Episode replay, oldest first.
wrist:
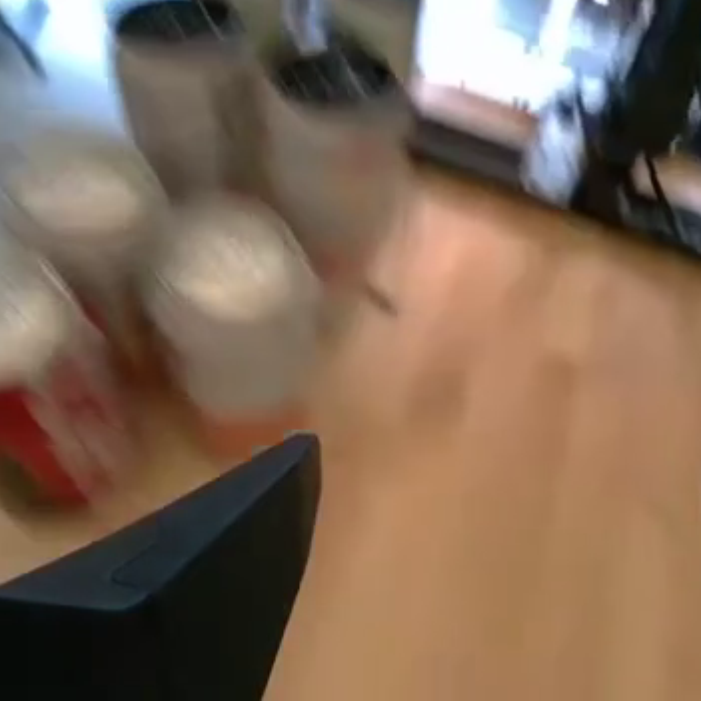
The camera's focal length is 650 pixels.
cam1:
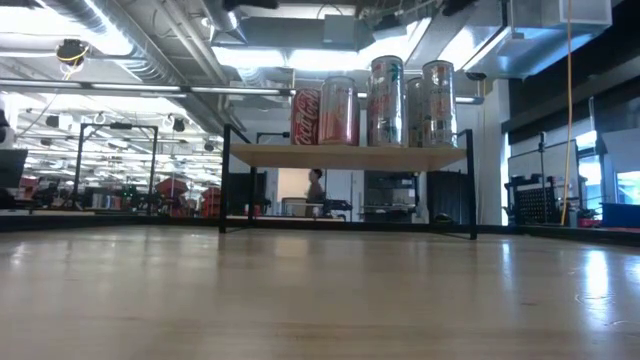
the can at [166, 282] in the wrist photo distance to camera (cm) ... 24
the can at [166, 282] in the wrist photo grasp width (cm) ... 6
